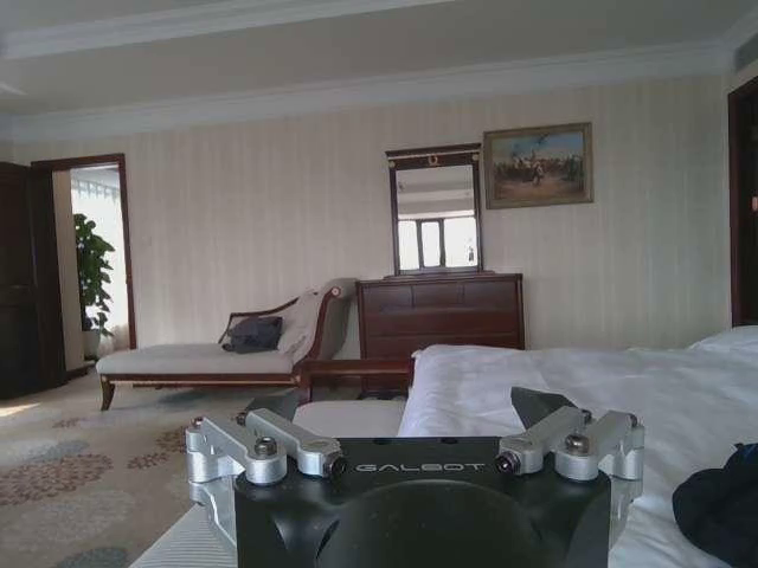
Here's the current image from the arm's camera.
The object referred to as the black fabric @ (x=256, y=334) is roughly 0.4 metres long.
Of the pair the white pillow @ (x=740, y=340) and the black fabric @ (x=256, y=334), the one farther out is the black fabric.
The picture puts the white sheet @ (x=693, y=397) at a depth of 1.0 metres.
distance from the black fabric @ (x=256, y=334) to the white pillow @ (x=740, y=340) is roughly 2.8 metres
